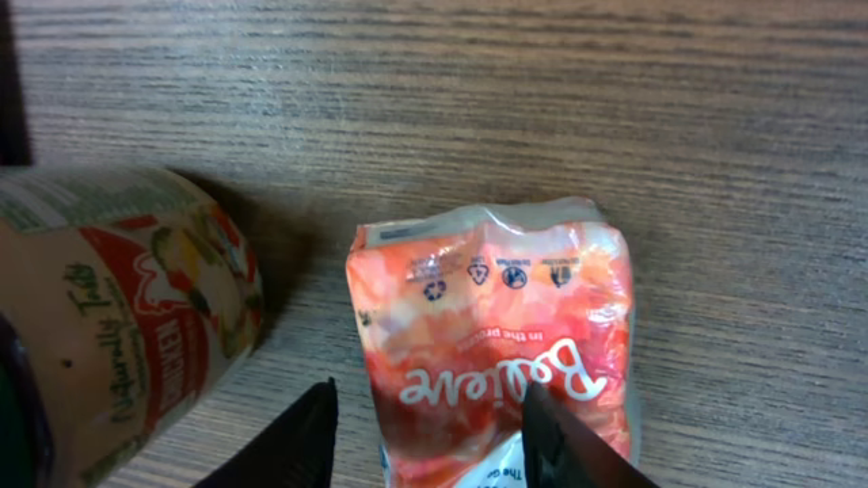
Euclidean distance to the packet near (x=492, y=283) from fingertips: 3 cm.
